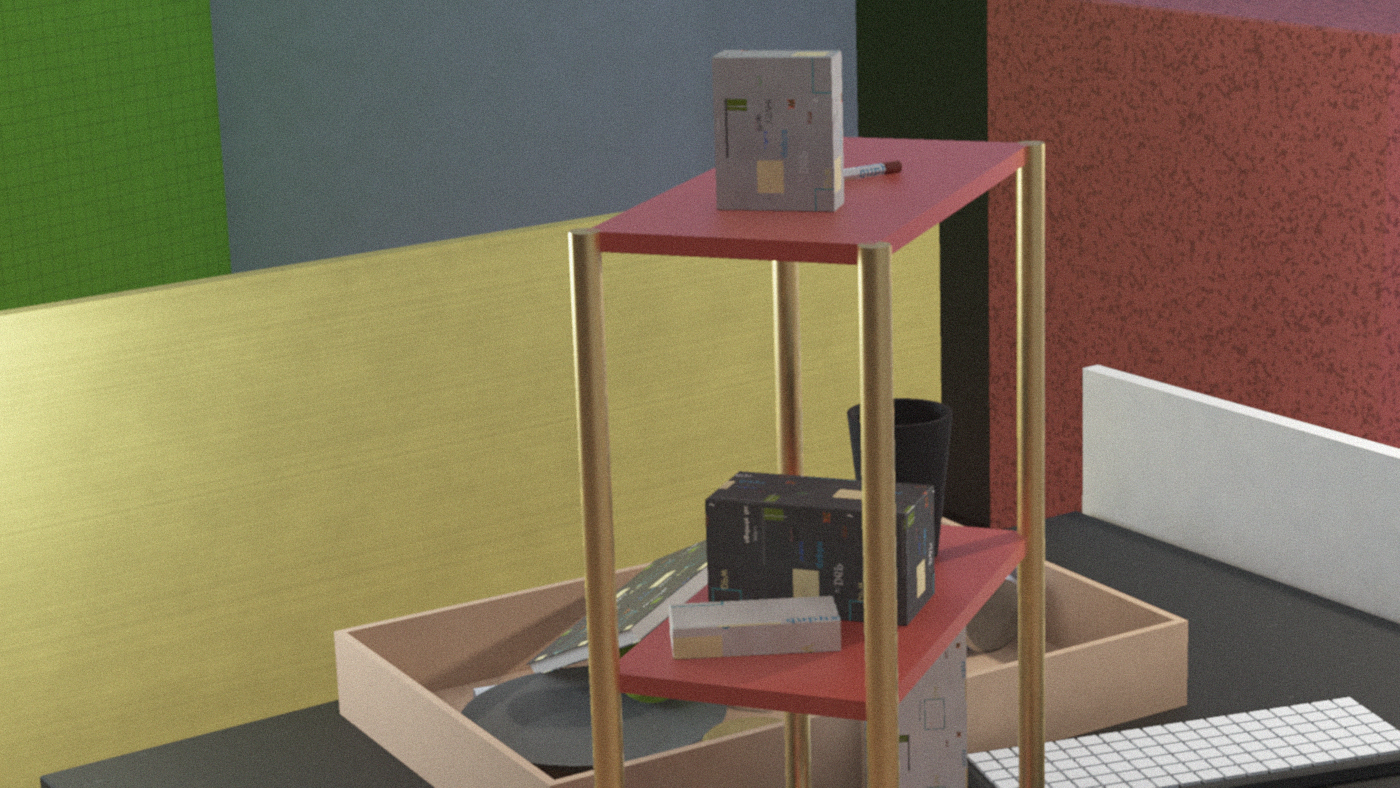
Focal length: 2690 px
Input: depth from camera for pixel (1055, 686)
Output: Around 2.18 meters.
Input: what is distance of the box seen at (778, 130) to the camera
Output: I'd estimate 1.55 meters.
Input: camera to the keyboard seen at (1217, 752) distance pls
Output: It's 2.12 meters away.
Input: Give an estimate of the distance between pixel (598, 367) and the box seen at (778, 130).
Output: About 0.17 meters apart.
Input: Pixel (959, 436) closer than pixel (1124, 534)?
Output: No
